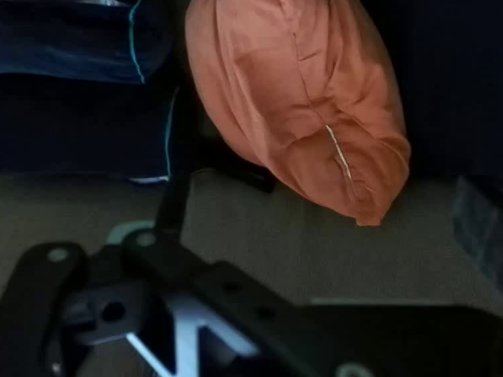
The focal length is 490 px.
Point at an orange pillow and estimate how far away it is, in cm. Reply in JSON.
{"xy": [287, 52], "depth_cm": 56.4}
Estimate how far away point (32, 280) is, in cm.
9.9
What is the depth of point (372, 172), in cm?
64.4
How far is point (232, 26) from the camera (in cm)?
53.6
